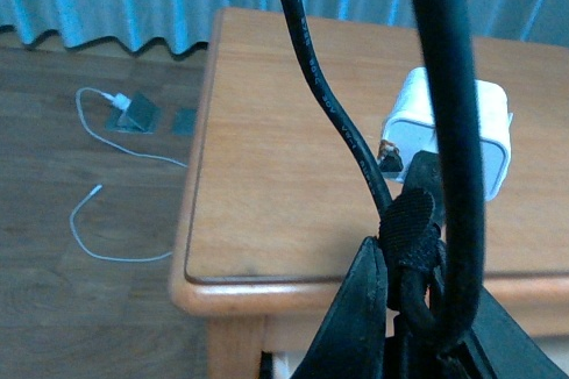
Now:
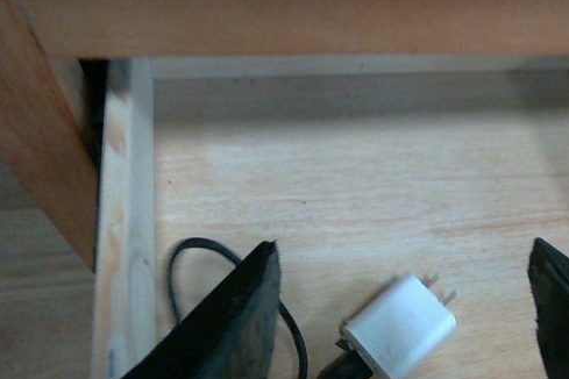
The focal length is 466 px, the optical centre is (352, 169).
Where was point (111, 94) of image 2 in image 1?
[276, 359]
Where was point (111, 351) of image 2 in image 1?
out of view
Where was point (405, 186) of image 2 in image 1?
out of view
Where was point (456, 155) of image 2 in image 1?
out of view
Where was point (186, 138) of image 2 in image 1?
hidden
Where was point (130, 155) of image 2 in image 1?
out of view
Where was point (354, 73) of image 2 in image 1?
hidden
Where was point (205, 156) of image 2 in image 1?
out of view
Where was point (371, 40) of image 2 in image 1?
hidden
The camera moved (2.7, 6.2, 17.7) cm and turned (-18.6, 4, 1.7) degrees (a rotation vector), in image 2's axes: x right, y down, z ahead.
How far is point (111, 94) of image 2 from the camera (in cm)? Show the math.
In image 1: (276, 359)
Lens distortion: small
Corrected for the turn = (276, 359) rotated by (18.6, -4, -1.7) degrees = (252, 202)
Disparity in x = 252 - 111 = 141 px
Pixels from centre = 252 - 352 = -100 px
Depth = (focal length × move right - pixels from centre × move ahead) / disparity = (466 × 2.7 - (-100) × 17.7) / 141 = (1258.2 - (-1770)) / 141 = 3028.2 / 141 = 21.5 cm
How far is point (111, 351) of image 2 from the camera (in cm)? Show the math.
In image 1: out of view, so can't triangulate
Depth by eye ≈ 15.8 cm
